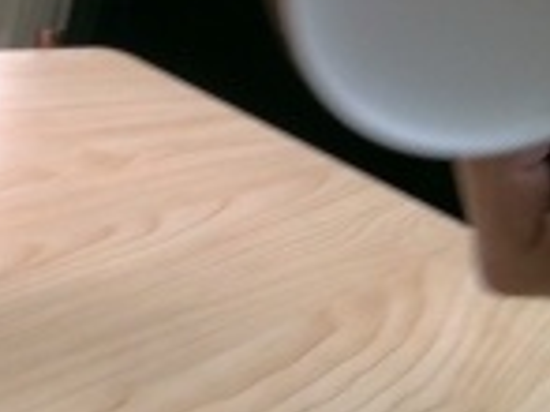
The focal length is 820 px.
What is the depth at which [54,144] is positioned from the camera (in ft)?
1.532

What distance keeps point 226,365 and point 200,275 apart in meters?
0.069

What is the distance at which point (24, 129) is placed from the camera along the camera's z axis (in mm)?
473

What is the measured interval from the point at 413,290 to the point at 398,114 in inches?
11.09

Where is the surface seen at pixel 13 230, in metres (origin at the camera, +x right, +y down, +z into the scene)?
(-0.120, 0.012, 0.359)

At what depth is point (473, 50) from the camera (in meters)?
0.178

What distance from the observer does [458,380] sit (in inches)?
14.85

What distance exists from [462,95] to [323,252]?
279 millimetres

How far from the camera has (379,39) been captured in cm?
17.4

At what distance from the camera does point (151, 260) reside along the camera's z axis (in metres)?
0.378

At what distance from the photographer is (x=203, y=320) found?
346mm

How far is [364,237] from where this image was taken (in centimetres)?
49.2

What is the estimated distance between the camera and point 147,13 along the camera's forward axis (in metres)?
1.632

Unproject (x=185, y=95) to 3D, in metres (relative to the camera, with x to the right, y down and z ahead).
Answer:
(-0.072, -0.088, 0.644)

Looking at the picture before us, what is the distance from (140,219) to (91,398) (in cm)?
15.2

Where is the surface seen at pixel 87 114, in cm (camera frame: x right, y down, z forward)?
(-12.5, -6.1, 53.1)

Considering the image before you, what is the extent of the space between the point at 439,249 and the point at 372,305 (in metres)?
0.114
